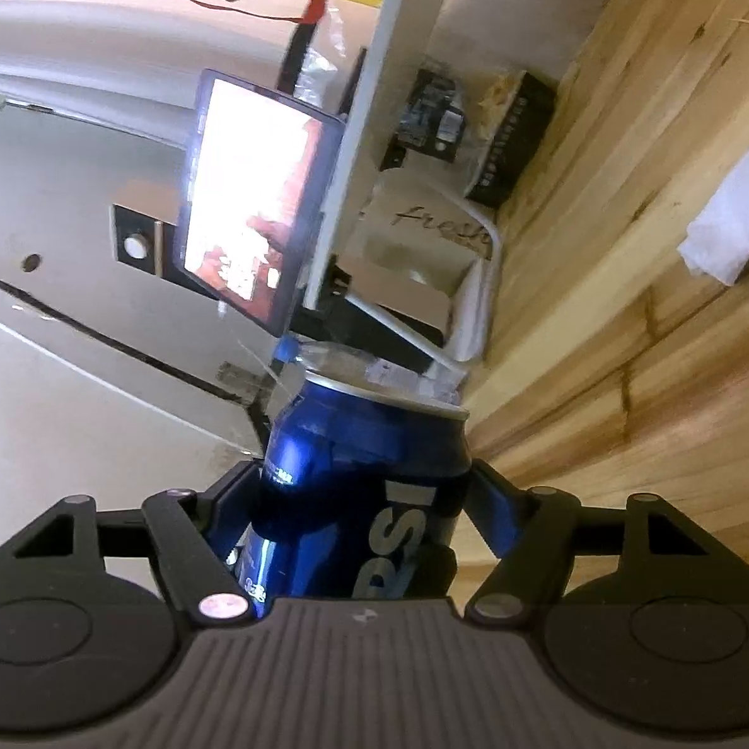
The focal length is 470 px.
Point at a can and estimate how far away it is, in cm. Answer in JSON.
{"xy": [364, 478], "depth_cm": 10.3}
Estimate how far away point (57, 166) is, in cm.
85.2
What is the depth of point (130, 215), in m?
0.592
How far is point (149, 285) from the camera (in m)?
0.777
